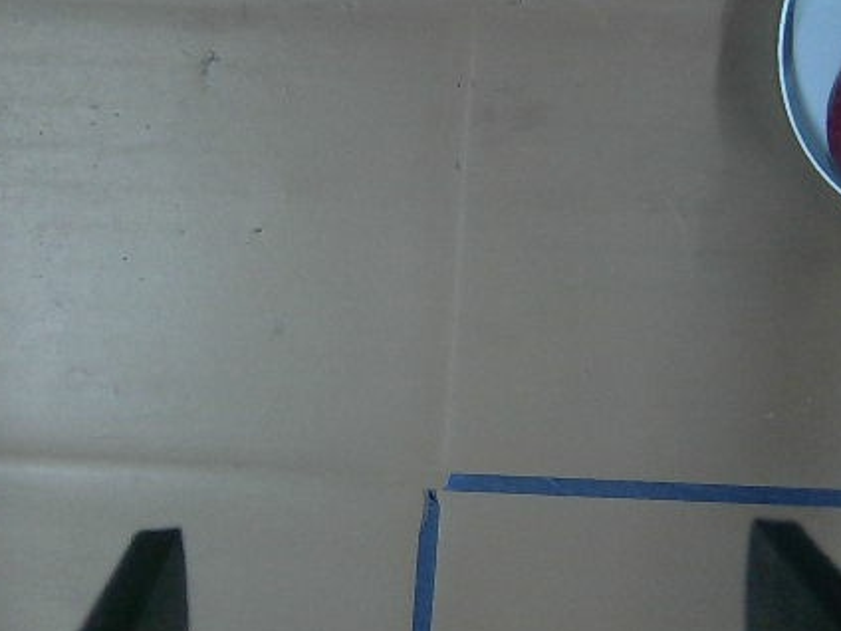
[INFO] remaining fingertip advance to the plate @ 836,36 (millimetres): 266
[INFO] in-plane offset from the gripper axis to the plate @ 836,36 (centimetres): right: 18.4, up: 11.2
